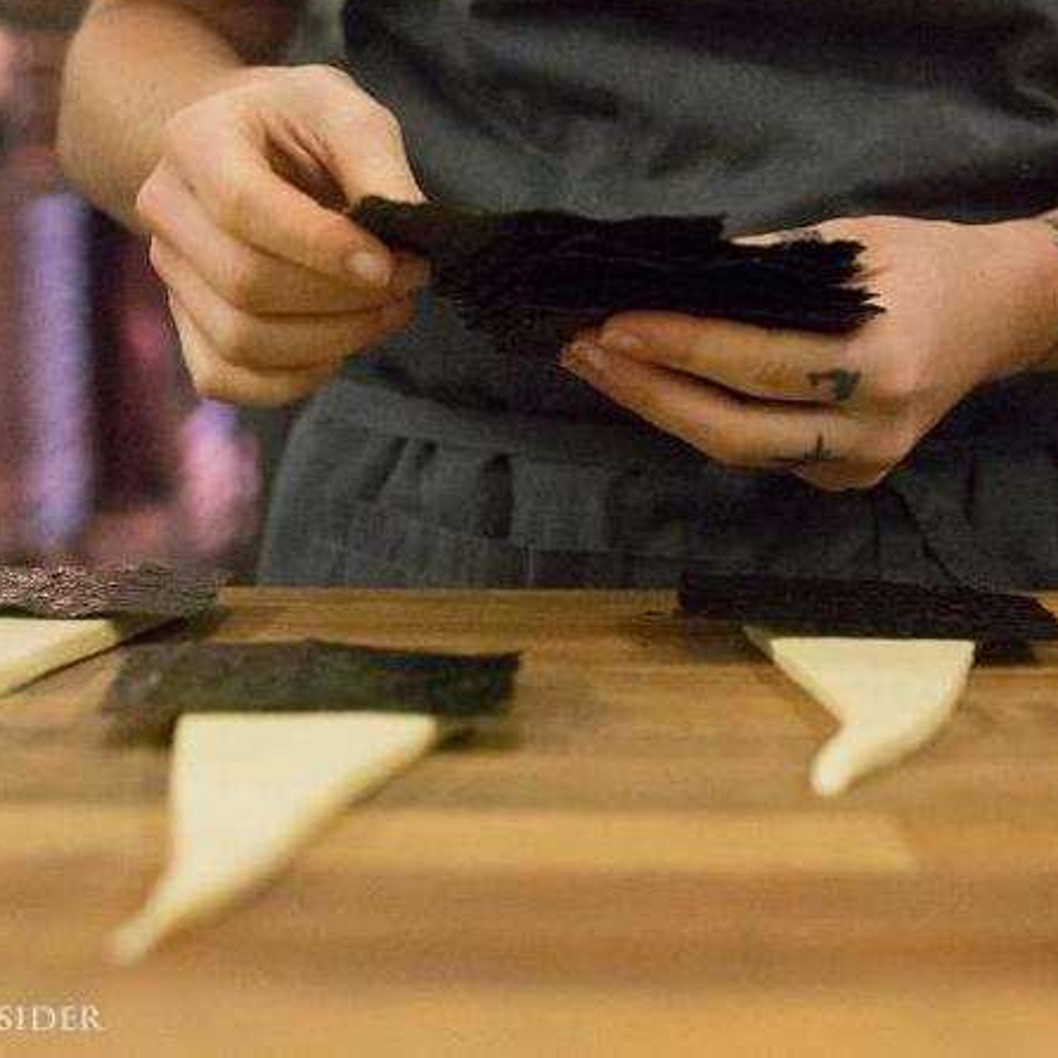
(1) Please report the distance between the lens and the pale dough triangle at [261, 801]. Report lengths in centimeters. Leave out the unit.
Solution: 78.8
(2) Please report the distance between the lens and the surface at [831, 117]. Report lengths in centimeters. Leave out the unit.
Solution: 115.7
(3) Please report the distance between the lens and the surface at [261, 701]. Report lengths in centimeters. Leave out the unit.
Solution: 86.7
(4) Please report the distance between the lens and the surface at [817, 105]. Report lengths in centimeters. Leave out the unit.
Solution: 116.0
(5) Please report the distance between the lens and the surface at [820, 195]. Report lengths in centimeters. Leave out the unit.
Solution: 114.5
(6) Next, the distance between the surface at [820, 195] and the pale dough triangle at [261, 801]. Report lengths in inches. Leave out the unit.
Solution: 17.6
